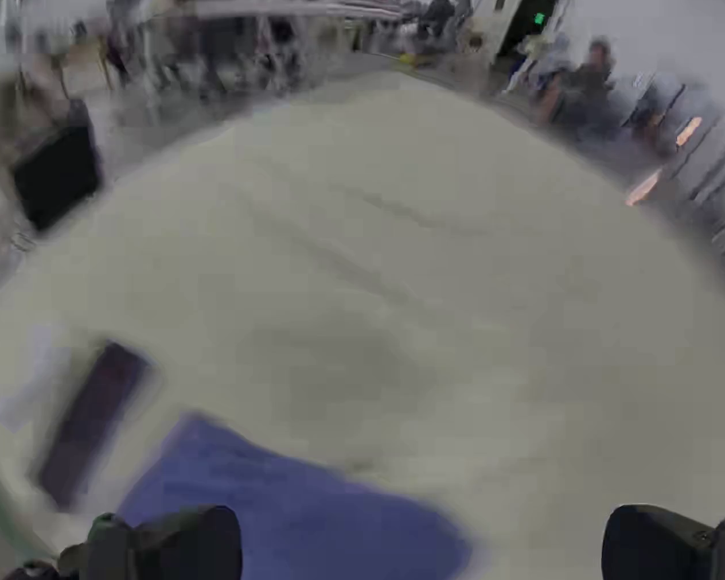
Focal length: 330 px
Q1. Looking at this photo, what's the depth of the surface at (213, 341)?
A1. Somewhere near 307 millimetres.

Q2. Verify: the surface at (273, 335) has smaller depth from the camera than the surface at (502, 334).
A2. yep

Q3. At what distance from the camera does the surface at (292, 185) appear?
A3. That's 485 millimetres.

